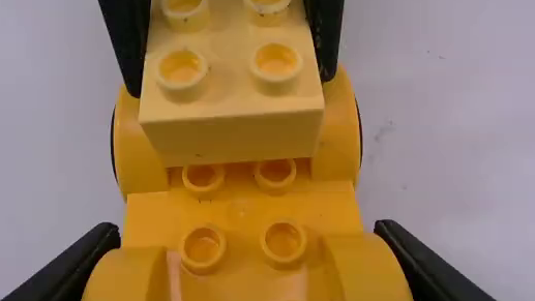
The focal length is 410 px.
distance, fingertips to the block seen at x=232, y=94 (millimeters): 42
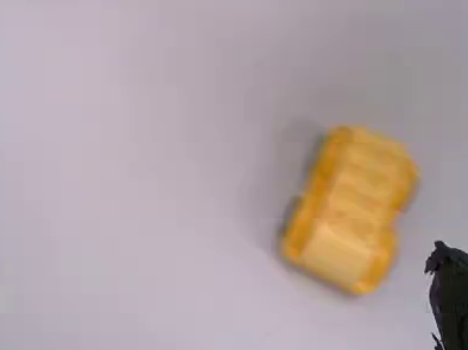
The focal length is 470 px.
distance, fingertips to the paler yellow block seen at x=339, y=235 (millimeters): 180
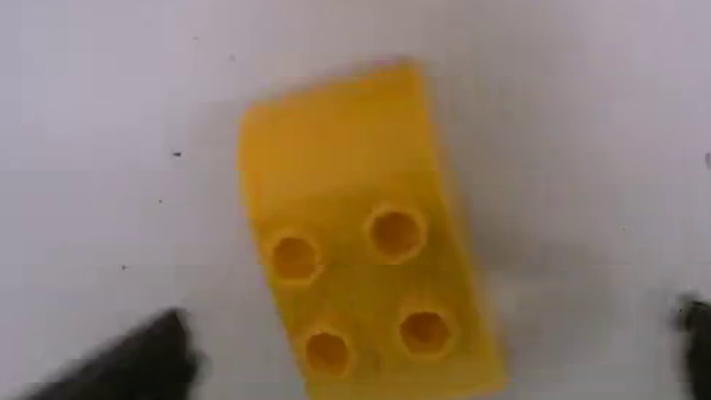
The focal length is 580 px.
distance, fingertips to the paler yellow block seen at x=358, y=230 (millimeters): 23
